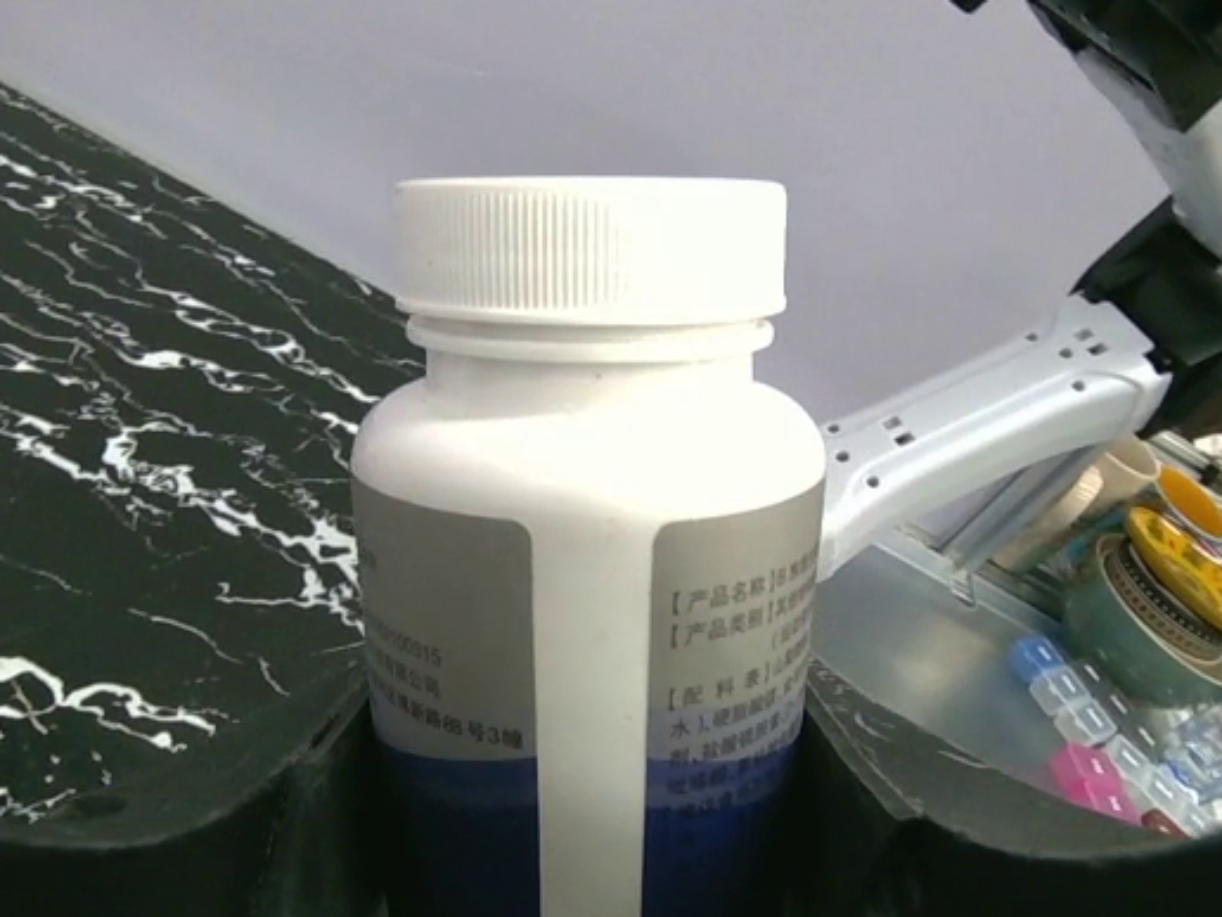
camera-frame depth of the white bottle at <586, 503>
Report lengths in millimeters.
Around 80mm
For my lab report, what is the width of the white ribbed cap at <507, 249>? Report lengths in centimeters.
Around 1.2cm
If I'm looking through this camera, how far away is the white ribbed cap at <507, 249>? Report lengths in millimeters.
Around 79mm
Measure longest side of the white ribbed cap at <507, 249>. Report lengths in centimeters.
Around 3.6cm
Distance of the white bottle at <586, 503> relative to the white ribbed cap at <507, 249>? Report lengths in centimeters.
Around 2.3cm
